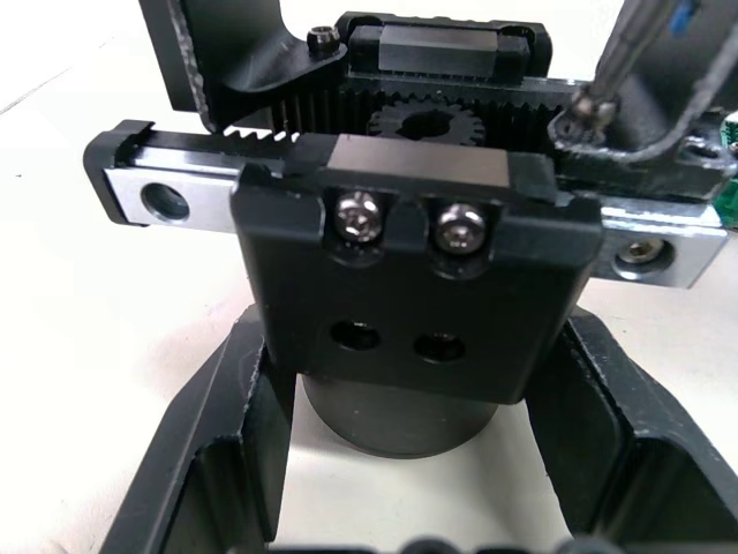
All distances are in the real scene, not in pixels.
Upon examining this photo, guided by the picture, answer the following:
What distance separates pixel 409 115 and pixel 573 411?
0.05m

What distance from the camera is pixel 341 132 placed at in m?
0.07

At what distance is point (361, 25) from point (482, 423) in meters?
0.07

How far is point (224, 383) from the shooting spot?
0.06m

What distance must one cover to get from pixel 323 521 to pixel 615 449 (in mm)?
53

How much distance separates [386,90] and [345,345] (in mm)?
37

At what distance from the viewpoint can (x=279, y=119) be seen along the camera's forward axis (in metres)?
0.07

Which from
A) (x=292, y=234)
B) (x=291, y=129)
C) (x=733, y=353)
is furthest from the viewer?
(x=733, y=353)

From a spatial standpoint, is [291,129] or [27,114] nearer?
[291,129]

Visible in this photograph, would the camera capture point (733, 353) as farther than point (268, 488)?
Yes

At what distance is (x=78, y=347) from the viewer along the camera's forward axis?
0.352 ft

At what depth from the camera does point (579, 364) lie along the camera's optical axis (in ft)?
0.21

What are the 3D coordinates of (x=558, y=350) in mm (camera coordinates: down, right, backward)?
(11, 29, -69)

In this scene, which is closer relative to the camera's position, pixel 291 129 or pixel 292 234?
pixel 292 234

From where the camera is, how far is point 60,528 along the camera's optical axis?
0.267ft

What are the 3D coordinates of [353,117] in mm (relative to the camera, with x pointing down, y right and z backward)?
(-24, -2, -69)

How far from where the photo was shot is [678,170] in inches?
2.06

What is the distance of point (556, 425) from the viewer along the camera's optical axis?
0.07m

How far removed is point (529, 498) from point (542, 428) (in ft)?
0.07

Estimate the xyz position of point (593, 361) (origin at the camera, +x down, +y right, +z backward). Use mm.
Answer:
(12, 32, -64)

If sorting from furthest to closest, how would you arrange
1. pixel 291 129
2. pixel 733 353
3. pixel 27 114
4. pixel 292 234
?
pixel 27 114 > pixel 733 353 > pixel 291 129 > pixel 292 234

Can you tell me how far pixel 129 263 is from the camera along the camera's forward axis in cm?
12.6

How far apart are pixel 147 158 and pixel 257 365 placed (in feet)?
0.10
